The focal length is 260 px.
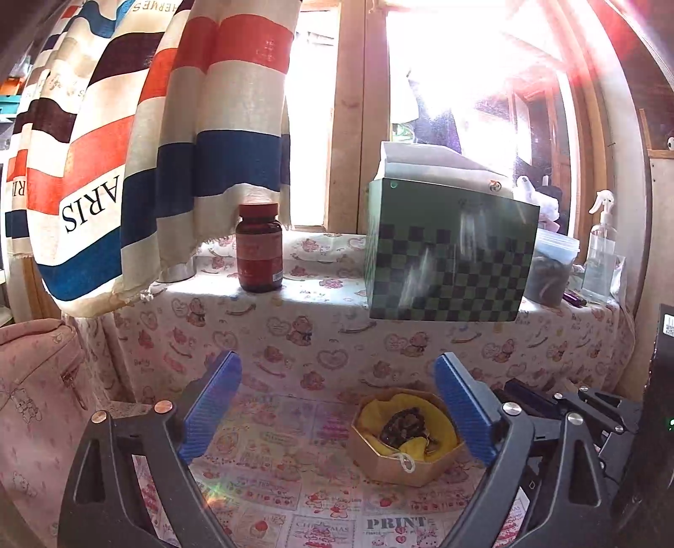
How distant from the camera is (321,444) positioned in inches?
9.83

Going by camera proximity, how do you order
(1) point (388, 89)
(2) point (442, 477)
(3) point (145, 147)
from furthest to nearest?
(1) point (388, 89) > (2) point (442, 477) > (3) point (145, 147)

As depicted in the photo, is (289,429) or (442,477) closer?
(442,477)

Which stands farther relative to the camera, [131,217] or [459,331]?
[459,331]

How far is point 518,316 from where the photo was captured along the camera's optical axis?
0.269m

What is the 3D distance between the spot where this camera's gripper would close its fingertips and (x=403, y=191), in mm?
147

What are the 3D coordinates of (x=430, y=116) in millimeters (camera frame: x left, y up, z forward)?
(-298, 518, 656)

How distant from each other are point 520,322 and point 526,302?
4.8 centimetres

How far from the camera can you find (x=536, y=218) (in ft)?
0.667

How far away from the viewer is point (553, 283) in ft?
0.904

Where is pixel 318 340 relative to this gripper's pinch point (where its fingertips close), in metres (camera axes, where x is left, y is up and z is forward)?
(0.019, -0.032, 0.154)

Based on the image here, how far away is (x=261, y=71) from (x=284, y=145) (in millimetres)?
106

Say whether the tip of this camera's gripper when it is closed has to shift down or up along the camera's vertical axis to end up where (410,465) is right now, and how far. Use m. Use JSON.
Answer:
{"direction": "down", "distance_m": 0.125}

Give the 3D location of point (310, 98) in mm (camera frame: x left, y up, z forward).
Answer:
(44, 321, 371)

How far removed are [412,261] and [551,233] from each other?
0.784 feet

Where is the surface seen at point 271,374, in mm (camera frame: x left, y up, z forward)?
(81, -118, 306)

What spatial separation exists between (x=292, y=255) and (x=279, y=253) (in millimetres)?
67

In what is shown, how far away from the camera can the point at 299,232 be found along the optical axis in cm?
38.8

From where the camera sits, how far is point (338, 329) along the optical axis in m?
0.279

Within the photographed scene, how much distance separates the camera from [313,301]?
0.280 m

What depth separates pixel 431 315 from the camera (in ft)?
0.805

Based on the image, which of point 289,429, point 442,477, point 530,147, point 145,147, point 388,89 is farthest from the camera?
point 530,147

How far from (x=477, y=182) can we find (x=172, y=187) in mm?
297

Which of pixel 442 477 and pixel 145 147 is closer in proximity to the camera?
pixel 145 147

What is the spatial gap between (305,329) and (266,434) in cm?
13.5

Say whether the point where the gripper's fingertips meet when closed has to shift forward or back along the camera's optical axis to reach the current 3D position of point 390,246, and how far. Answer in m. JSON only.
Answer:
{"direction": "forward", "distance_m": 0.093}

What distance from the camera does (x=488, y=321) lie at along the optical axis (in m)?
0.269
